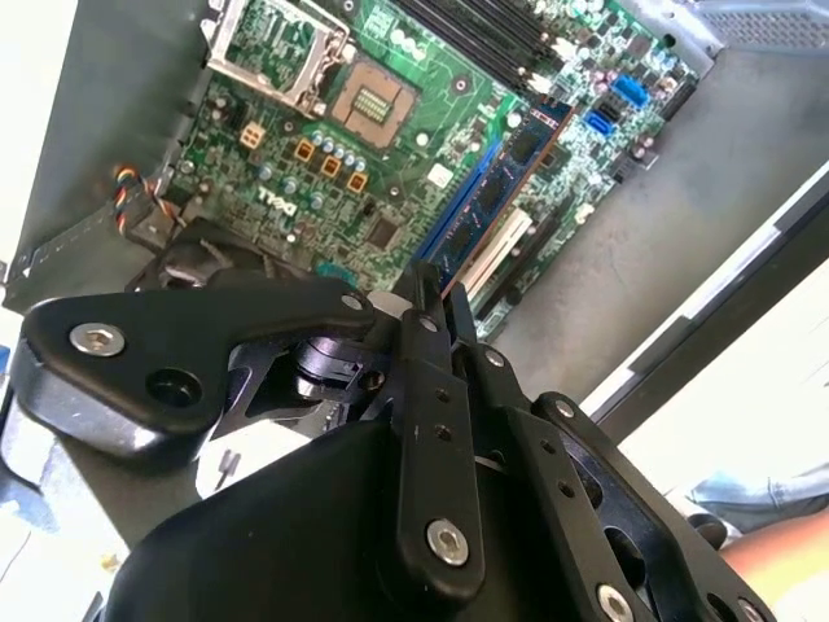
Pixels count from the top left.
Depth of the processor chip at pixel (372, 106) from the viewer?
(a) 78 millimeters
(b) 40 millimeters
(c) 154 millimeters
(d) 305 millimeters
d
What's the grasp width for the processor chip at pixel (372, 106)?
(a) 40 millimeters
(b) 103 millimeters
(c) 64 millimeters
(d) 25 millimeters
a
